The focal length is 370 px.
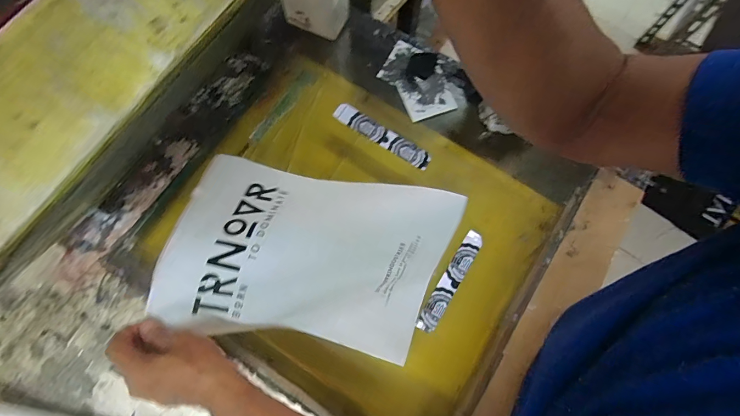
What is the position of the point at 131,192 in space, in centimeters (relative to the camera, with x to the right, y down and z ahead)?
(-35.2, -2.2, 55.0)

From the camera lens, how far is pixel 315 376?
536 millimetres

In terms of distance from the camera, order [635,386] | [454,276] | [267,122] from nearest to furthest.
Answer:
[635,386] → [454,276] → [267,122]

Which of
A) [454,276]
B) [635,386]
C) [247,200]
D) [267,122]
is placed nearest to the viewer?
[635,386]

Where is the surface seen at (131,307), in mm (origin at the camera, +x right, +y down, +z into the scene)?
(-326, 136, 509)

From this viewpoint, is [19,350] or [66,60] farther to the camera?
[19,350]

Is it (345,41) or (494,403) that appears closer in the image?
(494,403)

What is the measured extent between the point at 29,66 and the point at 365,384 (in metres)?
0.530

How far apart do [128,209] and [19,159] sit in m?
0.505

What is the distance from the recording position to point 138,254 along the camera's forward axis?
0.532 metres

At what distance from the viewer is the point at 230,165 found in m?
0.504

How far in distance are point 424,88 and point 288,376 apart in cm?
48.7

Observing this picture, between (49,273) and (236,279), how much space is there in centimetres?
30.1

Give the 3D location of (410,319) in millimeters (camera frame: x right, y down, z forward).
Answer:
(56, 152, 510)

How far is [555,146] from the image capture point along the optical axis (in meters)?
0.287

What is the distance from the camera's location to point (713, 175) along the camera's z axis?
23.0 cm

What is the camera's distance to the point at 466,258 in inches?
21.33

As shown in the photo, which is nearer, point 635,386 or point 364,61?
point 635,386

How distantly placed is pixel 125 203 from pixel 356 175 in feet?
1.145

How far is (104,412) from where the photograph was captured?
18.43 inches

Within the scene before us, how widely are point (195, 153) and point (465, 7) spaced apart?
0.498m

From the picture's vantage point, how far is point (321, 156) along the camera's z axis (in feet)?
2.066

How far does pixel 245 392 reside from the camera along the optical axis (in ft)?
1.180
